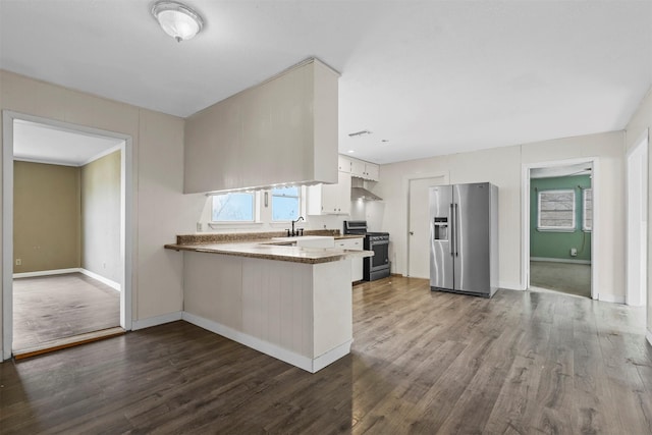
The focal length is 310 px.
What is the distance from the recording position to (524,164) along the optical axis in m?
5.16

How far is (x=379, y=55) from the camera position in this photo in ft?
7.83

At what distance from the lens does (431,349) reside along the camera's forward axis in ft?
9.23

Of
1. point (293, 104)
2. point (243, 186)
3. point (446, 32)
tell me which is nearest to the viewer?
point (446, 32)

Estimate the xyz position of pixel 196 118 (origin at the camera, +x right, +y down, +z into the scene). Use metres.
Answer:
(-1.55, -1.18, 3.69)

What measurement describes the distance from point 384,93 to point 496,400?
107 inches

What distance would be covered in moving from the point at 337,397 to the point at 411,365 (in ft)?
2.52

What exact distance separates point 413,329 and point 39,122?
4156 mm

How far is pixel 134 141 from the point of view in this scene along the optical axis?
3424 mm

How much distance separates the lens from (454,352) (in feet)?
9.04

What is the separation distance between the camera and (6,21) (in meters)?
1.97

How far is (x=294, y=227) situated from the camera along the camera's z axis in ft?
17.4

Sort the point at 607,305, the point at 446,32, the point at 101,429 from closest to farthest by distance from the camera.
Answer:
the point at 101,429
the point at 446,32
the point at 607,305

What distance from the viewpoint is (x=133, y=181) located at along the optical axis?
11.2 ft

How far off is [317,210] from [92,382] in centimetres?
376

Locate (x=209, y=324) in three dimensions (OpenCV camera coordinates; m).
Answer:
(-1.26, 1.16, 3.36)

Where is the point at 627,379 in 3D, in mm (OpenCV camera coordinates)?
(2229, 1199, 2295)

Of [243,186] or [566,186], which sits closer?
[243,186]

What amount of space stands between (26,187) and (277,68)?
690cm

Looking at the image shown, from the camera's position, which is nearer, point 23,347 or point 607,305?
point 23,347

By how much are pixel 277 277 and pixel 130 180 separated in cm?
207

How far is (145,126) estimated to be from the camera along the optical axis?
3508 mm

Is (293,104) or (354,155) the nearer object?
(293,104)
